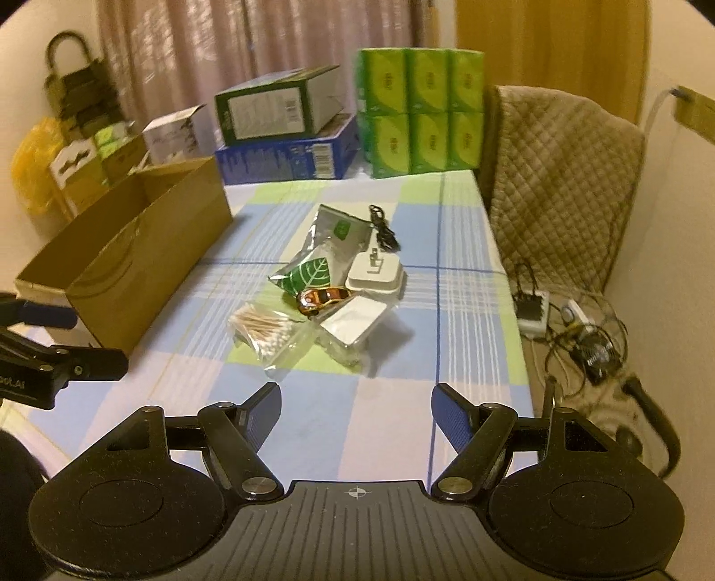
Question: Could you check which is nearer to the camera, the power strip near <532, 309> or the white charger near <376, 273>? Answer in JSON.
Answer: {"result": "white charger"}

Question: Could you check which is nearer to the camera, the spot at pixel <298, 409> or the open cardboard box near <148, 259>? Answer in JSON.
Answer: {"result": "spot at pixel <298, 409>"}

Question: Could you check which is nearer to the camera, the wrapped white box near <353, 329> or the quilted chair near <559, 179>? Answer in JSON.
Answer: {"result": "wrapped white box"}

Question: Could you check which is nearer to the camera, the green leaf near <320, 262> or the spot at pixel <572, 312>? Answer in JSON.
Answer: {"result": "green leaf near <320, 262>"}

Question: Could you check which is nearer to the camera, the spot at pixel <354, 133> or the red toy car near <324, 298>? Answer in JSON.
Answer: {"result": "red toy car near <324, 298>"}

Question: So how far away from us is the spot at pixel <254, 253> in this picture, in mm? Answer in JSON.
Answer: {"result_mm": 488}

